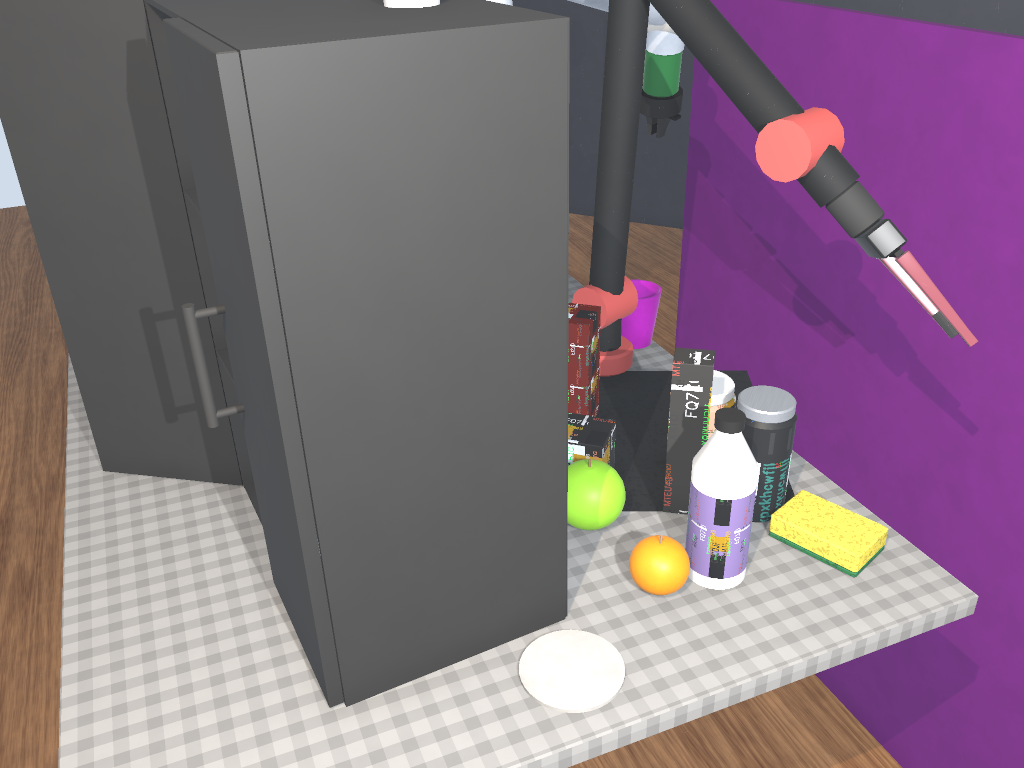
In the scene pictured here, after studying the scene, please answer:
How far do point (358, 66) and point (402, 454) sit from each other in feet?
1.020

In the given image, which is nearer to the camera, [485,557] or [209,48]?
[209,48]

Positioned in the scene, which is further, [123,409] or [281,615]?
[123,409]

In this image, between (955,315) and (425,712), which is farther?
(955,315)

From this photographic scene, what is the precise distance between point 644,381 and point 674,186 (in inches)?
118.17

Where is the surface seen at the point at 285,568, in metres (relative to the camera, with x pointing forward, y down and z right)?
(0.888, 0.179, -0.220)

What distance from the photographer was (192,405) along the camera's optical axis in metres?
1.125

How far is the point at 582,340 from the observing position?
1.191m

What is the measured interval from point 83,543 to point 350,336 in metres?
0.589

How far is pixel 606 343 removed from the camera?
4.573ft

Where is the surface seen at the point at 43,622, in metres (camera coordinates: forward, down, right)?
(2.085, 0.543, -1.066)

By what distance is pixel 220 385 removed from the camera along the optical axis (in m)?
1.101

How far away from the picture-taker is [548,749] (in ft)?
2.654

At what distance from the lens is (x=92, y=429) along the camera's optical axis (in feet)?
3.866

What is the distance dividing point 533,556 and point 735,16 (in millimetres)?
1225

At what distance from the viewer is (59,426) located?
9.339 feet

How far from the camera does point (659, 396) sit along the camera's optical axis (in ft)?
4.418
